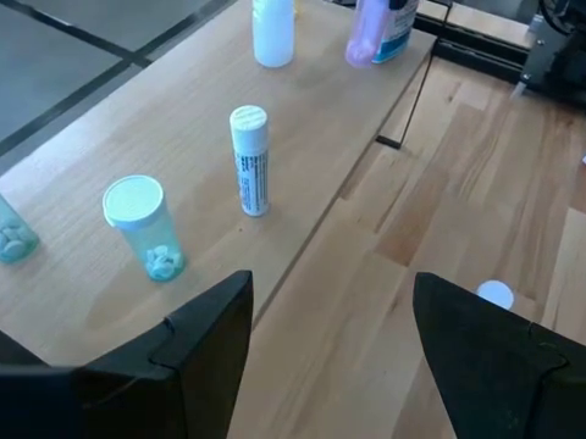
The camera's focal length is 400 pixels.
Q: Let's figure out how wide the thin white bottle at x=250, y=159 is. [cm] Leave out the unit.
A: 1.7
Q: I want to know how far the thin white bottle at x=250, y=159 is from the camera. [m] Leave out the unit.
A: 0.203
